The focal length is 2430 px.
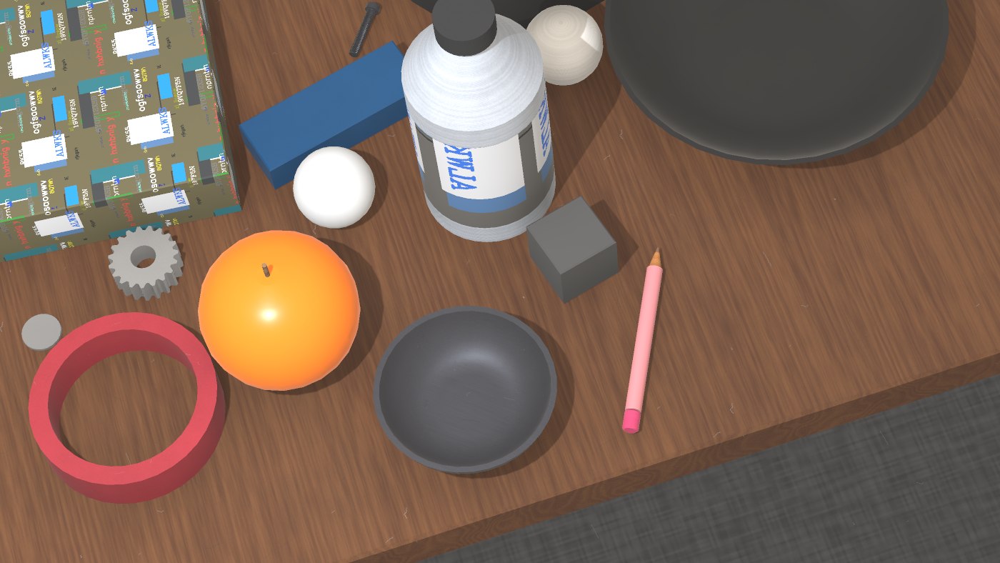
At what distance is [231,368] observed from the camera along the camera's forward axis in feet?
3.943

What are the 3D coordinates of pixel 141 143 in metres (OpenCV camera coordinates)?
(-0.187, -0.072, 1.269)

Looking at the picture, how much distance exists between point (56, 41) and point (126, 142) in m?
0.078

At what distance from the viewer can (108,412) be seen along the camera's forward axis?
1241 millimetres

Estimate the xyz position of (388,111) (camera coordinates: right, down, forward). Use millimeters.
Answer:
(-59, -91, 1297)

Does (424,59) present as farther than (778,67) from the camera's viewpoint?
No

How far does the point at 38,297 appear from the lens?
1276 mm

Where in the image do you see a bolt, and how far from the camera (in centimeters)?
(364, 27), 133.4 centimeters

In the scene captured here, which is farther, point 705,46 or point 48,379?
point 705,46

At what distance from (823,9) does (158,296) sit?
390 millimetres

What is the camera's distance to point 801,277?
4.095 feet

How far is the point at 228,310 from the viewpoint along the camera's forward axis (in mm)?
1187

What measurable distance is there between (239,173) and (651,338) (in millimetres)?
244

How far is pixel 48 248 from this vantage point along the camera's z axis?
1.285m

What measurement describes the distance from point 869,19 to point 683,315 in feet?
0.665

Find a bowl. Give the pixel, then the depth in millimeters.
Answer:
(465,389), 1228 millimeters

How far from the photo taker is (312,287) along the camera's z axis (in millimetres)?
1187

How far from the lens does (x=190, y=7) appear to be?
1.308 m

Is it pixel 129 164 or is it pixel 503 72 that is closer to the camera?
pixel 503 72
